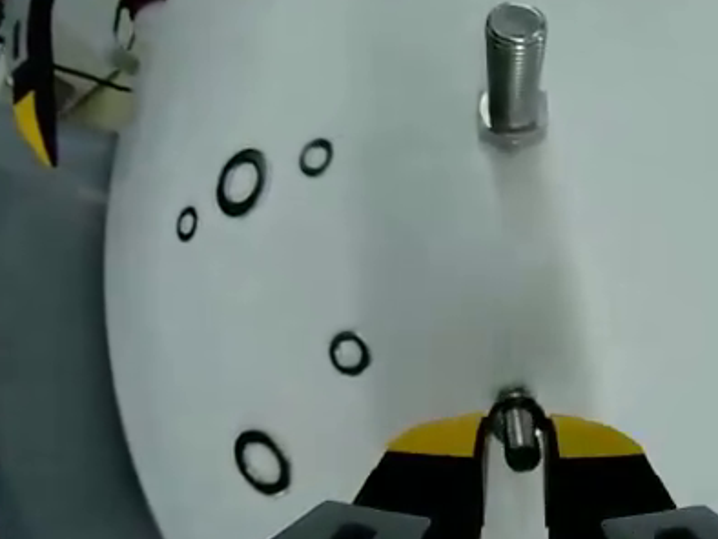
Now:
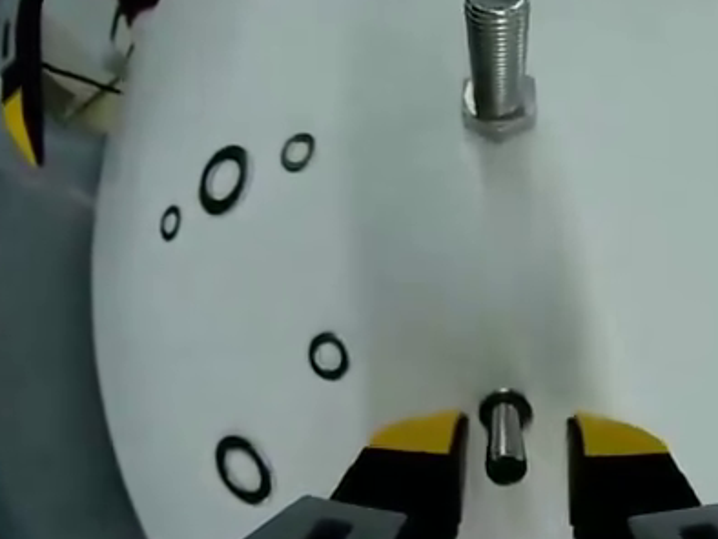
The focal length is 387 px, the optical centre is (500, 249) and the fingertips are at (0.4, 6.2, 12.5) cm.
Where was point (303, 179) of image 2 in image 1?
[321, 183]
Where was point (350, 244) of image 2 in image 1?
[368, 248]
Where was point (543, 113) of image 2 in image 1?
[553, 122]
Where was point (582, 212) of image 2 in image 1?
[588, 219]
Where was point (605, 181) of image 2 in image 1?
[610, 190]
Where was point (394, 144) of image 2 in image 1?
[410, 152]
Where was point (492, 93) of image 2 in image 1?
[508, 108]
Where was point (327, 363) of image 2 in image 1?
[348, 360]
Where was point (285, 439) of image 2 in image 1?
[304, 431]
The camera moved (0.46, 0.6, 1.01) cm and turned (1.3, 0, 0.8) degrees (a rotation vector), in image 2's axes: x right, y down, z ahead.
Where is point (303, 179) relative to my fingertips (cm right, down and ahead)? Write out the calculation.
Match in image 1: (321, 183)
Lens distortion: too large to triangulate
Estimated depth ≈ 15.3 cm
Right of the camera ≈ -8.7 cm
Down from the camera ≈ -3.1 cm
From the fingertips = (right, down, depth) − fingertips = (-8.7, -3.1, 15.3) − (0.4, 6.2, 12.5) = (-9.1, -9.3, 2.8) cm
Between the fingers? no
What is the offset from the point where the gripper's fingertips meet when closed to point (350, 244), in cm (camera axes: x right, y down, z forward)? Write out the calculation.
Match in image 1: (368, 248)
Lens distortion: too large to triangulate
Estimated depth ≈ 14.7 cm
Right of the camera ≈ -6.0 cm
Down from the camera ≈ -0.2 cm
From the fingertips = (right, down, depth) − fingertips = (-6.0, -0.2, 14.7) − (0.4, 6.2, 12.5) = (-6.4, -6.4, 2.2) cm
Between the fingers? no
